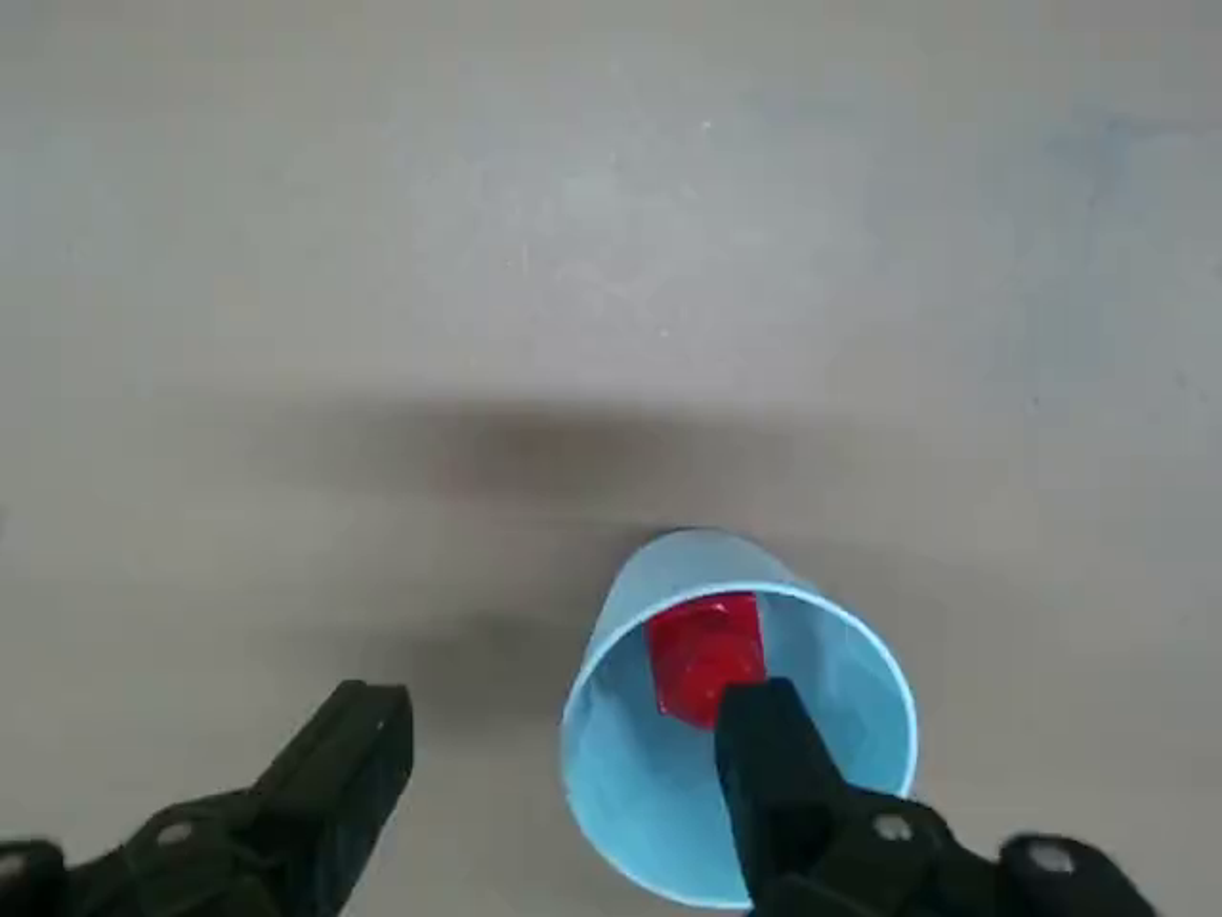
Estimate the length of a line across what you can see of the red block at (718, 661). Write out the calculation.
Real size ≈ 2.8 cm
Edge pixels: (653, 671), (763, 655)
Size in pixels = sqrt((763 - 653)^2 + (671 - 655)^2) = 111 px
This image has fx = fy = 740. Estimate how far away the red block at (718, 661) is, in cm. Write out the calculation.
Distance = focal length * real size / size in pixels = 740 * 2.8 / 111 = 18.7 cm
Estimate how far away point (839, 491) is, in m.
0.231
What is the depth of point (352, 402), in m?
0.222
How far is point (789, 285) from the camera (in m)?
0.220
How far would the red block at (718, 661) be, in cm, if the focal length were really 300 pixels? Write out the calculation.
Distance = focal length * real size / size in pixels = 300 * 2.8 / 111 = 7.6 cm
